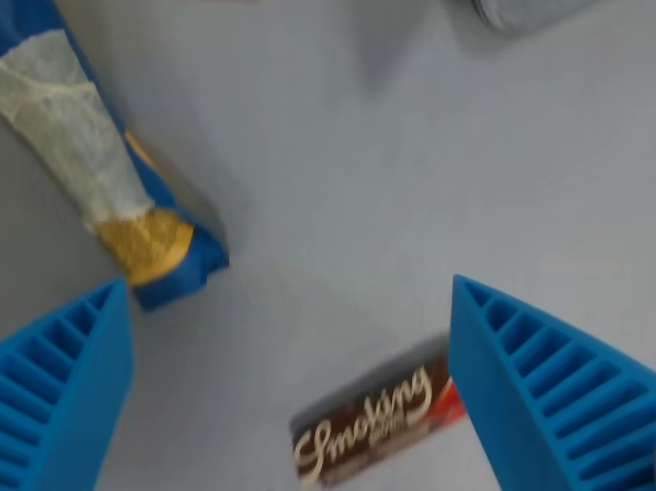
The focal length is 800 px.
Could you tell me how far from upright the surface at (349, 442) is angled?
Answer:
37 deg
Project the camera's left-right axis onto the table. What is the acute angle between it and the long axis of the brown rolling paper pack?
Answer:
32 deg
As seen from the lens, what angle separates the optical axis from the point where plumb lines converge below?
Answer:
18 deg
